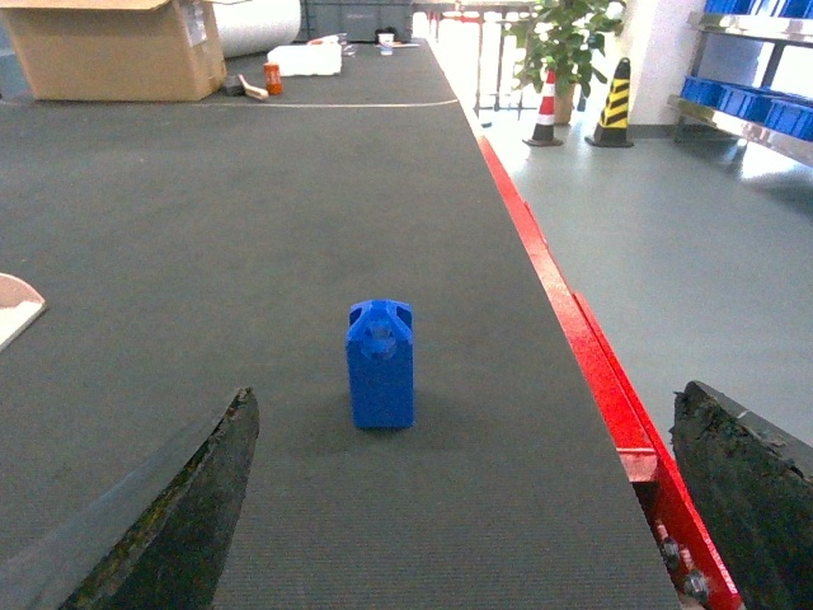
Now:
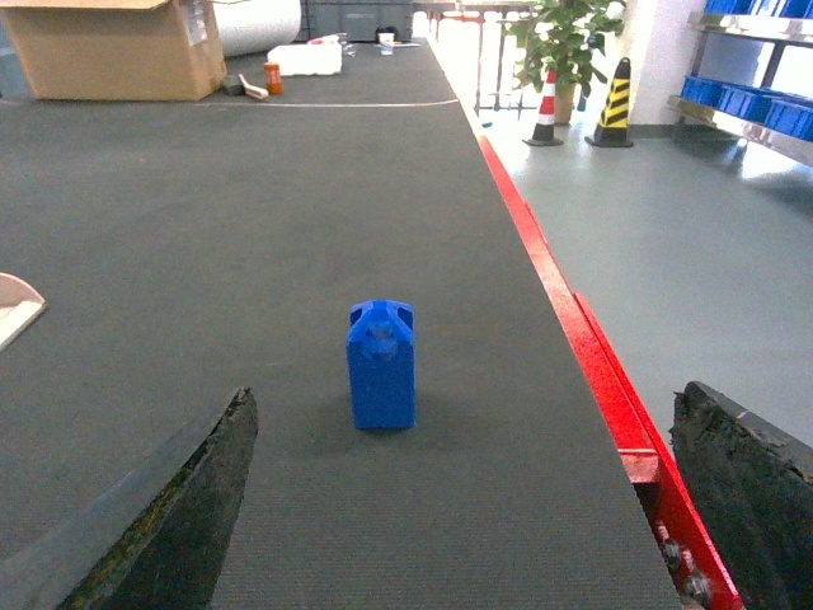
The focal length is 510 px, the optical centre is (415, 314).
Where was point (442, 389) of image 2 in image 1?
[441, 389]
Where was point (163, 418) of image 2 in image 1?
[163, 418]
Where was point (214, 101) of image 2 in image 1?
[213, 101]
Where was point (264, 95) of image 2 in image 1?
[264, 96]
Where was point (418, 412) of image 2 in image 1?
[417, 411]
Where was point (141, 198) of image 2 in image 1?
[141, 199]
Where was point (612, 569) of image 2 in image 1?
[611, 568]
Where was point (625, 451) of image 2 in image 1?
[624, 451]
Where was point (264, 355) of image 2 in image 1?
[264, 355]
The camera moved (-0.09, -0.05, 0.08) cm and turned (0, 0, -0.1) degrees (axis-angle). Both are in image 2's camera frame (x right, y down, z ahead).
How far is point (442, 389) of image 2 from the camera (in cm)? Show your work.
Same point in image 1: (441, 389)
Lens distortion: small
Corrected for the turn = (441, 389) rotated by (0, 0, 0.1) degrees = (441, 389)
Shift in x = 441 - 442 = -1 px, too small to triangulate
Depth by eye ~ 40.6 cm
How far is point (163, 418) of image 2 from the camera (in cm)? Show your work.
Same point in image 1: (163, 418)
Lens distortion: small
Corrected for the turn = (163, 418) rotated by (0, 0, 0.1) degrees = (163, 418)
Shift in x = 163 - 163 = 0 px, too small to triangulate
Depth by eye ~ 38.2 cm
